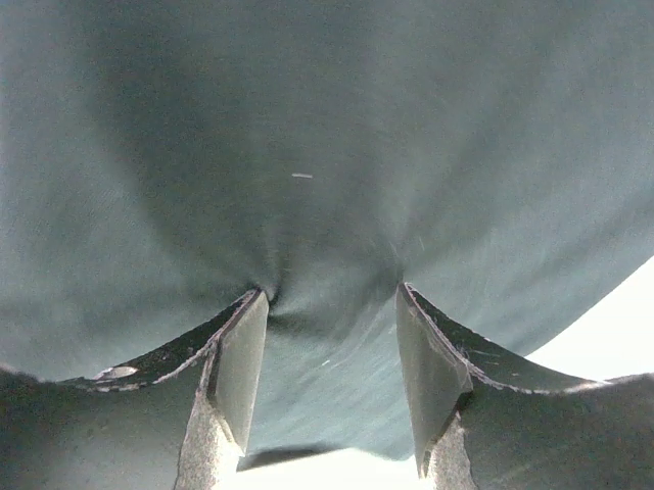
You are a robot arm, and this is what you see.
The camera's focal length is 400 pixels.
For this image, determine the depth of the spot at pixel x=76, y=134. About 4.0in from the camera.
I need to know which is nearer the camera, the spot at pixel x=491, y=281 or the spot at pixel x=526, y=80. The spot at pixel x=526, y=80, by the look of it.
How far is the spot at pixel x=491, y=281 from the spot at pixel x=84, y=139? Best guess: 6.5in.
Depth reading at the spot at pixel x=579, y=15? Maybe 4.3in.
